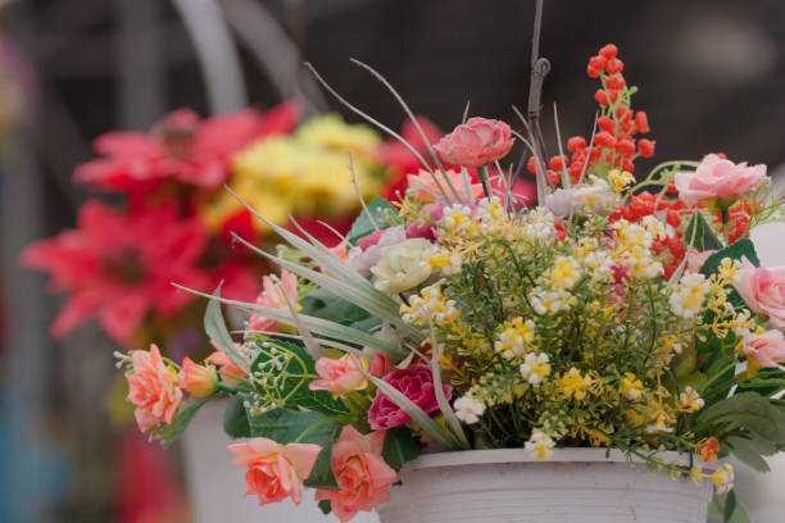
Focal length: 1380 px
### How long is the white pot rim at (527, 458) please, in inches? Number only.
5.3

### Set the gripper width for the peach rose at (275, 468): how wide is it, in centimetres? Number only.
3.6

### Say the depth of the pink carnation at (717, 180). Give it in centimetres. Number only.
69.5

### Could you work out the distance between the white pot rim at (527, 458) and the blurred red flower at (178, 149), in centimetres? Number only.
48.2

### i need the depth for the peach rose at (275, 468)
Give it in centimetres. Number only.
65.4

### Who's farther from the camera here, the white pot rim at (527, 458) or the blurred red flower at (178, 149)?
blurred red flower

